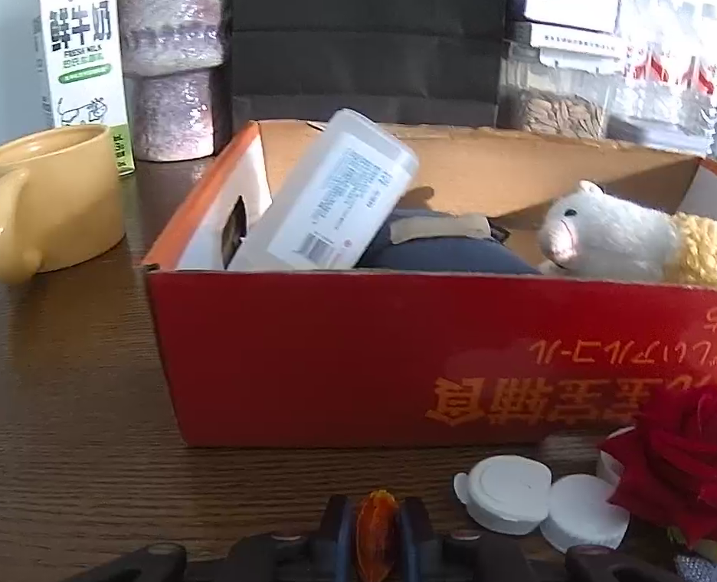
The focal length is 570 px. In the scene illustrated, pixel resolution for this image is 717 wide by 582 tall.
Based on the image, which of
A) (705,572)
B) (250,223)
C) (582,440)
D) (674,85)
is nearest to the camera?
(705,572)

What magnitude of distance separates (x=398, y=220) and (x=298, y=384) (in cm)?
9.9

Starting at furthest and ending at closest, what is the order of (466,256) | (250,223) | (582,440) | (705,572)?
(250,223), (466,256), (582,440), (705,572)

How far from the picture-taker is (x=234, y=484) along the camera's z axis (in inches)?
7.13

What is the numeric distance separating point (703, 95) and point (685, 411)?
0.600 m

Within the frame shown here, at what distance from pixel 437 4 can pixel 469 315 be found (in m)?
0.426

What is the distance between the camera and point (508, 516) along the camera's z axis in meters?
0.156

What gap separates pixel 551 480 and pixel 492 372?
0.146 ft

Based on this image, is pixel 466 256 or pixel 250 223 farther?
pixel 250 223

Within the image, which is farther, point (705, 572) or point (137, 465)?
point (137, 465)

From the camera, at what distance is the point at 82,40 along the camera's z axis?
0.438 meters

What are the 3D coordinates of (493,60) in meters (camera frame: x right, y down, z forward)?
(0.125, -0.223, 0.504)

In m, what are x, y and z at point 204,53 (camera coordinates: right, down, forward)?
(-0.147, -0.231, 0.502)

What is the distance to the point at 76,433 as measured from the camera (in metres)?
0.201

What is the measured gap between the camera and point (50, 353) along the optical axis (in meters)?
0.251

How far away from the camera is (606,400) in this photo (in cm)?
18.5

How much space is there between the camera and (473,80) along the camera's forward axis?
1.696ft

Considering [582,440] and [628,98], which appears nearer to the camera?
[582,440]

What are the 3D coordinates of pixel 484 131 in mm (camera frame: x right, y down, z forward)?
(82, -107, 362)

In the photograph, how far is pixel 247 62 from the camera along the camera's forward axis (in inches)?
20.10

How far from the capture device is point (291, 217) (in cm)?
21.5

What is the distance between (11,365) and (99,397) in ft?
0.210

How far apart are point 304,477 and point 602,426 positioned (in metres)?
0.109
